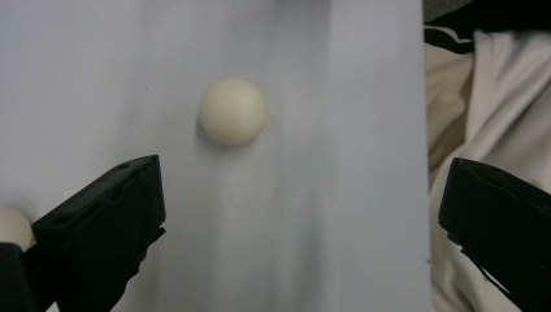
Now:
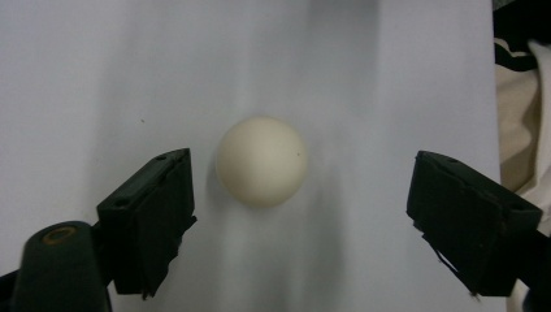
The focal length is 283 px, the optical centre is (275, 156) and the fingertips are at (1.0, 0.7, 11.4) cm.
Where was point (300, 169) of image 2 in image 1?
[260, 112]
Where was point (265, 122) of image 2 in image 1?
[235, 80]
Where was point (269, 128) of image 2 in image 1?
[237, 83]
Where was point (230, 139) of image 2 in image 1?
[209, 93]
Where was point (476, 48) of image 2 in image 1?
[408, 30]
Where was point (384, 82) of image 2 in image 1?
[333, 57]
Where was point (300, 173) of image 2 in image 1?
[261, 115]
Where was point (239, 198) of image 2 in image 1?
[218, 140]
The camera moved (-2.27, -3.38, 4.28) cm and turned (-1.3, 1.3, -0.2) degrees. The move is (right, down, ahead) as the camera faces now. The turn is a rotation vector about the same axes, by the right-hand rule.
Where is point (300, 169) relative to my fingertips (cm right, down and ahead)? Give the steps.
In image 1: (260, 112)
Lens distortion: small
With the camera's turn undone = (260, 112) rotated by (1.3, -1.3, 0.2) degrees = (254, 105)
Parallax in y = 105 - 169 = -64 px
Pixels from centre = 105 - 156 = -51 px
Depth = (focal length * move down - pixels from centre * move ahead) / parallax = (283 * (-3.38) - (-51) * 4.28) / (-64) = (-956.54 - (-218.28)) / (-64) = -738.26 / (-64) = 11.5 cm
Right of the camera = (x - centre x) * depth / focal length = (300 - 275) * 11.5 / 283 = 1.0 cm
Down from the camera = (y - centre y) * depth / focal length = (169 - 156) * 11.5 / 283 = 0.5 cm
From the fingertips = (right, down, depth) - fingertips = (1.0, 0.5, 11.5) - (1.0, 0.7, 11.4) = (0.0, -0.2, 0.1) cm
Would closing now pinch that exact spot? yes
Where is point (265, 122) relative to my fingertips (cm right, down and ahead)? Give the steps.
In image 1: (235, 80)
Lens distortion: small
With the camera's turn undone = (235, 80) rotated by (1.3, -1.3, 0.2) degrees = (228, 73)
Parallax in y = 73 - 122 = -49 px
Pixels from centre = 73 - 156 = -83 px
Depth = (focal length * move down - pixels from centre * move ahead) / parallax = (283 * (-3.38) - (-83) * 4.28) / (-49) = (-956.54 - (-355.24)) / (-49) = -601.3 / (-49) = 12.3 cm
Right of the camera = (x - centre x) * depth / focal length = (265 - 275) * 12.3 / 283 = -0.4 cm
Down from the camera = (y - centre y) * depth / focal length = (122 - 156) * 12.3 / 283 = -1.5 cm
From the fingertips = (right, down, depth) - fingertips = (-0.4, -1.5, 12.3) - (1.0, 0.7, 11.4) = (-1.4, -2.2, 0.9) cm
Would closing now pinch that exact spot? no
